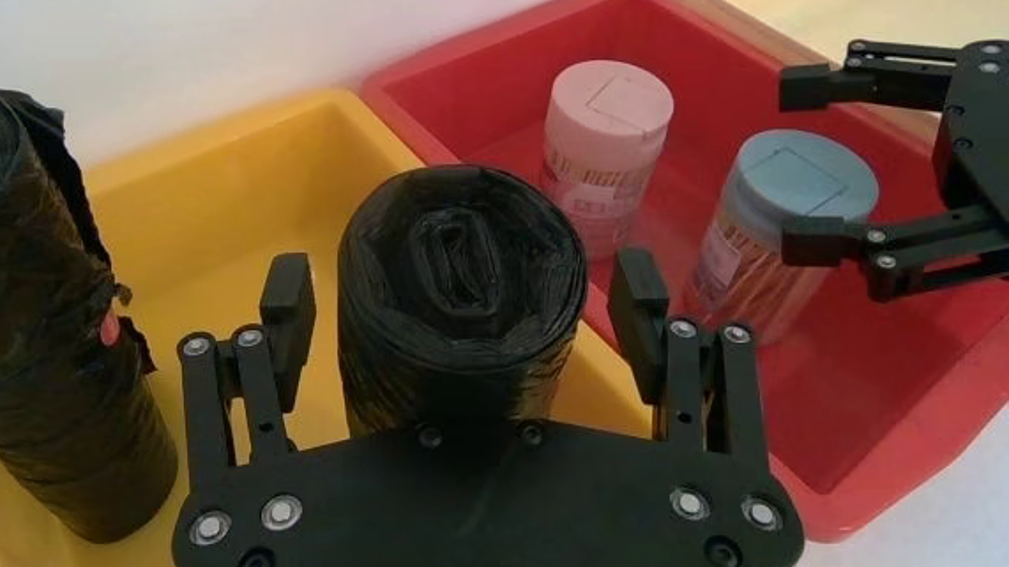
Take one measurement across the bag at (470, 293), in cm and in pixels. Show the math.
Real size ~ 5.1 cm
Opposite edges: (337, 305), (585, 284)
Size in pixels = sqrt((585 - 337)**2 + (305 - 284)**2) = 249 px
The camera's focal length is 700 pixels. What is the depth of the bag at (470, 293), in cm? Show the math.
Depth = focal length * real size / size in pixels = 700 * 5.1 / 249 = 14.3 cm
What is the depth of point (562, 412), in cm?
23.9
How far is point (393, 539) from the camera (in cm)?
10.6
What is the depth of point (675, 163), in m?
0.39
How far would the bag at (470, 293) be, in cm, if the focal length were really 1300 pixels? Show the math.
Depth = focal length * real size / size in pixels = 1300 * 5.1 / 249 = 26.6 cm
